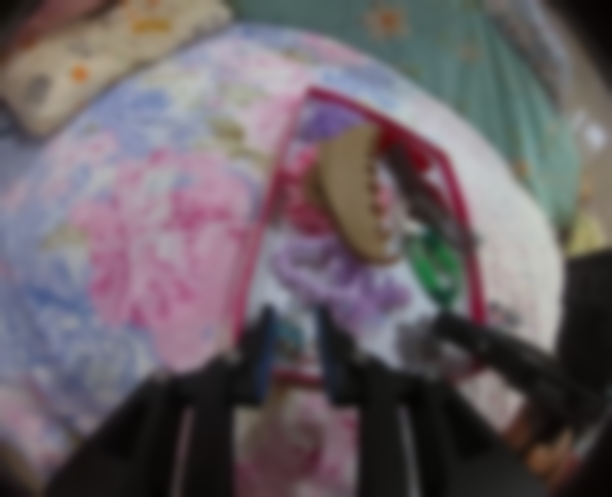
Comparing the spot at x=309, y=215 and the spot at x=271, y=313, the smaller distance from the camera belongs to the spot at x=271, y=313.
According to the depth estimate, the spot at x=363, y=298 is 5.6 in from the camera.
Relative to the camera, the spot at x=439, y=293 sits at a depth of 7.0 in.
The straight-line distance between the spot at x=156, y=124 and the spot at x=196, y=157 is 2.7 in.
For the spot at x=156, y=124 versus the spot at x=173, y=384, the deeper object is the spot at x=156, y=124.
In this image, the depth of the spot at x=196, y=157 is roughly 6.7 in.
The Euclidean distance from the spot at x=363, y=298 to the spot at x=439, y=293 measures 3.6 in.
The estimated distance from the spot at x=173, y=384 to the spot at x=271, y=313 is 2.1 in.
